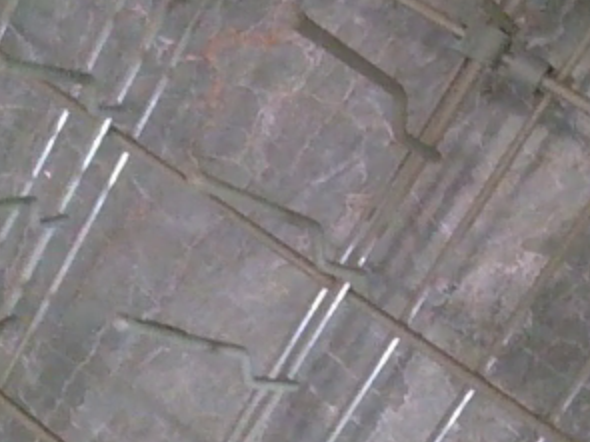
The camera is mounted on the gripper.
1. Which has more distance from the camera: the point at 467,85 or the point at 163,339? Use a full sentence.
Depth comparison of the point at 163,339 and the point at 467,85: the farther is the point at 163,339.
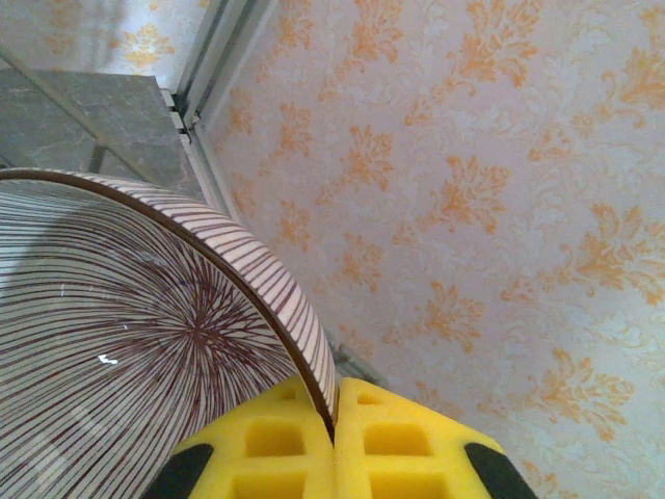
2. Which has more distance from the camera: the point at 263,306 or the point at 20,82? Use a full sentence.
Depth comparison of the point at 20,82 and the point at 263,306: the farther is the point at 20,82.
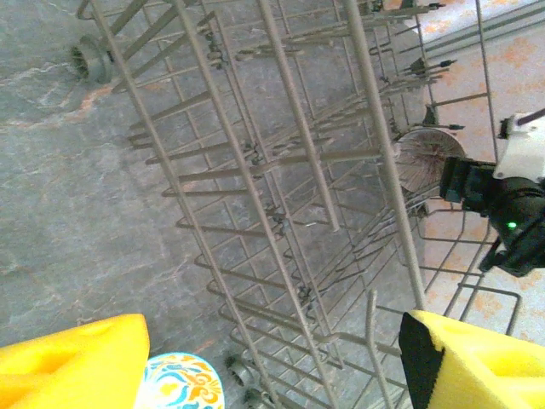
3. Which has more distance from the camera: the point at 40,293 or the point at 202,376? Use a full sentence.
Depth comparison of the point at 202,376 and the point at 40,293: the farther is the point at 202,376.
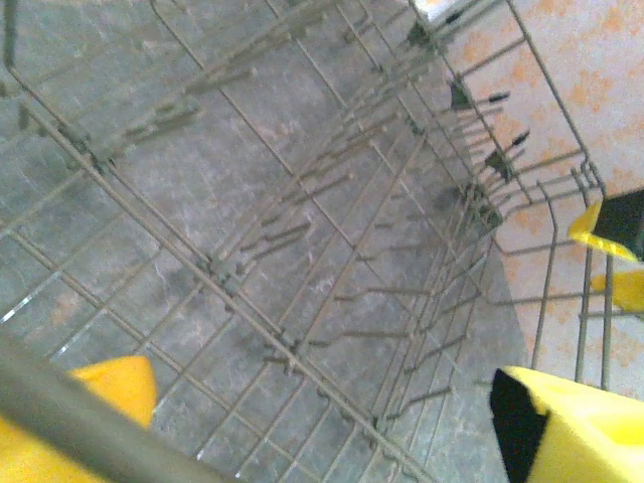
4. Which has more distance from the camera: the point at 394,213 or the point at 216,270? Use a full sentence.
Depth comparison of the point at 216,270 and the point at 394,213: the farther is the point at 394,213.
